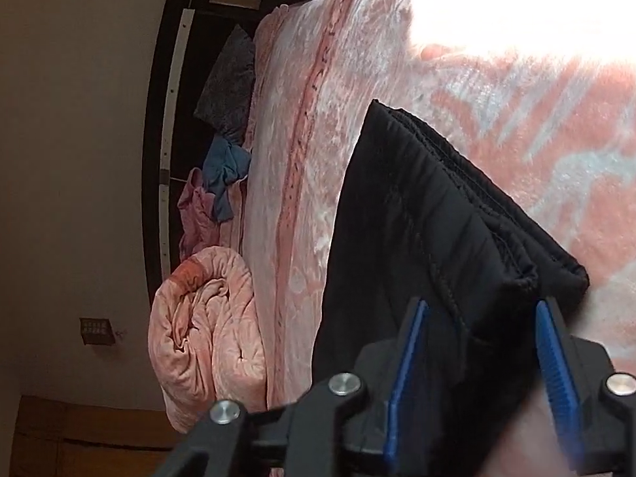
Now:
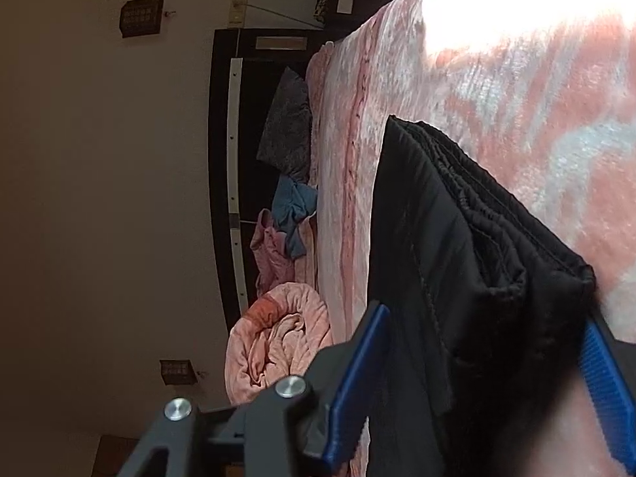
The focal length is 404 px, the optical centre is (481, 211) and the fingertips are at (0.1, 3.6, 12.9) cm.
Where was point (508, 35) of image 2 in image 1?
[516, 51]
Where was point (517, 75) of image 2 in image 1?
[523, 91]
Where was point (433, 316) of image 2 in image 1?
[450, 300]
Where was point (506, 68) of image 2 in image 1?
[511, 81]
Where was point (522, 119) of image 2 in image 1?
[525, 132]
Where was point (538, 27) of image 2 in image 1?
[551, 53]
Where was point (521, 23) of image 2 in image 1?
[532, 44]
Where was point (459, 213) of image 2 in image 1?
[474, 211]
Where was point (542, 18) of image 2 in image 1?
[556, 46]
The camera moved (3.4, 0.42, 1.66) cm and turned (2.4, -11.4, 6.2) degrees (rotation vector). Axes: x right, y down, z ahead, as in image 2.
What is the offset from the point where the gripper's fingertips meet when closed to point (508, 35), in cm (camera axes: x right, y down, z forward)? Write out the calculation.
In image 1: (516, 51)
Lens distortion: small
Corrected for the turn = (516, 51) rotated by (-2.4, 11.4, -6.2) degrees = (581, 58)
Shift in x = 581 - 508 = 73 px
Pixels from centre = 581 - 481 = 100 px
Depth = (focal length × move right - pixels from centre × move ahead) / shift = (404 × 3.4 - 100 × 1.66) / 73 = (1373.6 - 166) / 73 = 1207.6 / 73 = 16.5 cm
Right of the camera ≈ 1.2 cm
Down from the camera ≈ -7.7 cm
From the fingertips = (right, down, depth) - fingertips = (1.2, -7.7, 16.5) - (0.1, 3.6, 12.9) = (1.1, -11.3, 3.6) cm
Between the fingers? no
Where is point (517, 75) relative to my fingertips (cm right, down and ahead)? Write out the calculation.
In image 1: (523, 91)
Lens distortion: small
Corrected for the turn = (523, 91) rotated by (-2.4, 11.4, -6.2) degrees = (593, 97)
Shift in x = 593 - 517 = 76 px
Pixels from centre = 593 - 481 = 112 px
Depth = (focal length × move right - pixels from centre × move ahead) / shift = (404 × 3.4 - 112 × 1.66) / 76 = (1373.6 - 185.92) / 76 = 1187.68 / 76 = 15.6 cm
Right of the camera ≈ 1.4 cm
Down from the camera ≈ -5.4 cm
From the fingertips = (right, down, depth) - fingertips = (1.4, -5.4, 15.6) - (0.1, 3.6, 12.9) = (1.3, -9.0, 2.7) cm
Between the fingers? no
